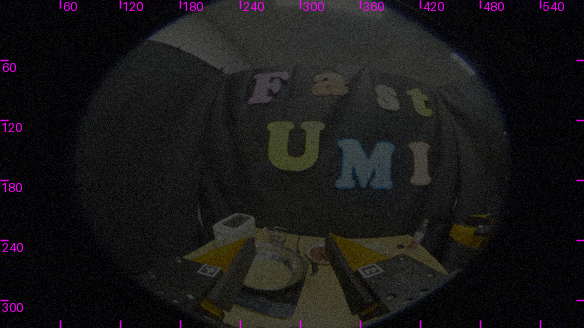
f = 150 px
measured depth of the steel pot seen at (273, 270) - 0.42m
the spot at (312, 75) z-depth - 0.78m
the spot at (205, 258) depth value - 0.08m
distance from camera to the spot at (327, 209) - 0.83m
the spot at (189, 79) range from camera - 0.70m
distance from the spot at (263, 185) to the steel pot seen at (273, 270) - 0.59m
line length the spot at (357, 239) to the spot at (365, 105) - 0.93m
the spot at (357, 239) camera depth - 0.74m
